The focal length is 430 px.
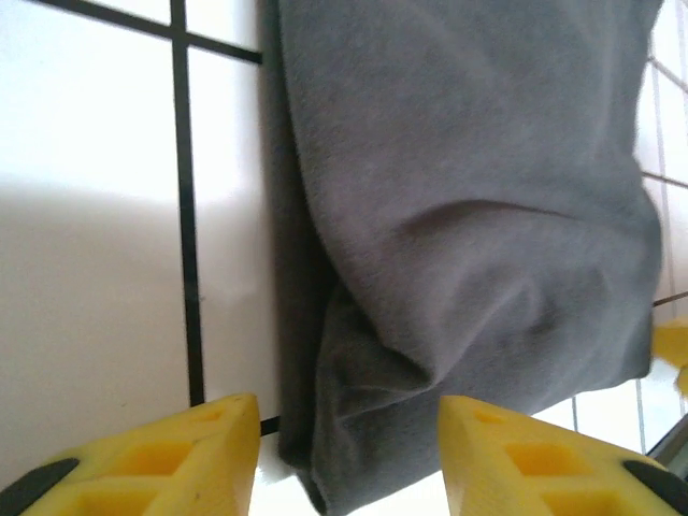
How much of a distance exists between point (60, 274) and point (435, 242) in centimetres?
9.4

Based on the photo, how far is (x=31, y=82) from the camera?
0.276 ft

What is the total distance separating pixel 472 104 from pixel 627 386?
0.757ft

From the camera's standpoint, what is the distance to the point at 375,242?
4.59 inches

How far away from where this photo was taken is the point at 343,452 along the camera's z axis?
110 millimetres

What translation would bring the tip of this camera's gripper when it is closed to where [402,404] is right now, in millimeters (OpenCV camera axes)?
(16, 8, 30)

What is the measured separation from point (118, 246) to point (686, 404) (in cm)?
44.5

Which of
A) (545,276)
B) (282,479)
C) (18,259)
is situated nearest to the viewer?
(18,259)

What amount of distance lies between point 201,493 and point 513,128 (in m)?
0.160

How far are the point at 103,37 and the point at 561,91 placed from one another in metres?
0.177

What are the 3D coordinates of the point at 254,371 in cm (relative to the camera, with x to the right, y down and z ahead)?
(-2.3, 2.9, 11.0)

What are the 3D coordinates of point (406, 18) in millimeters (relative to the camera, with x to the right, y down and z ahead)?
(21, -77, 135)

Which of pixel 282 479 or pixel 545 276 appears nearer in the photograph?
pixel 282 479

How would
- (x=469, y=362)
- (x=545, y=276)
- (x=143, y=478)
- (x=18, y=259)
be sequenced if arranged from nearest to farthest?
(x=143, y=478) < (x=18, y=259) < (x=469, y=362) < (x=545, y=276)

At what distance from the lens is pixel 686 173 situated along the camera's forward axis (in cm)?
40.1

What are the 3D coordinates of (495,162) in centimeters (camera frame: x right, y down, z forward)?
(5.7, -3.6, 15.8)

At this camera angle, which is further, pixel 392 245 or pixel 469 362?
pixel 469 362

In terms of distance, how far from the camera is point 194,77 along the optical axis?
0.105 metres

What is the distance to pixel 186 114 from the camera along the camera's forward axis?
4.07 inches

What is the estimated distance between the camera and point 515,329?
15.4 centimetres

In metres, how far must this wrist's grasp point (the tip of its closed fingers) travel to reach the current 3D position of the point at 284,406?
0.028

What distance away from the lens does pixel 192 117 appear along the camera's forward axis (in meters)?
0.104

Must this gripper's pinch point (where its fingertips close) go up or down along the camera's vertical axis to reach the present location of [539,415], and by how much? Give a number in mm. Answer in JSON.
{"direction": "down", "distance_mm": 39}

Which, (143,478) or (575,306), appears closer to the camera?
(143,478)

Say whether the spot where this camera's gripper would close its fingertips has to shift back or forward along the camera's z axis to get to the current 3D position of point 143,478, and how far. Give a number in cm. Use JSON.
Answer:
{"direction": "back", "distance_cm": 3.4}

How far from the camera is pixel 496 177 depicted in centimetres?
15.8

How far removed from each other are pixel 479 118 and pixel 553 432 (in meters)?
0.114
